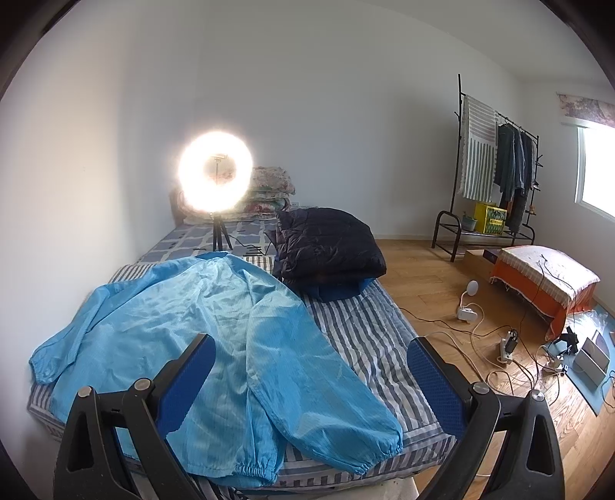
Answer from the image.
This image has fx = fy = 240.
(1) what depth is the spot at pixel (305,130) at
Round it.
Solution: It's 163 cm away.
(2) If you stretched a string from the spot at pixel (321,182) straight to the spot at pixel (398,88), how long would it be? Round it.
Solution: Estimated: 113 cm.
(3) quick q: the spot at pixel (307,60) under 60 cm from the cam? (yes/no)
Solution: no
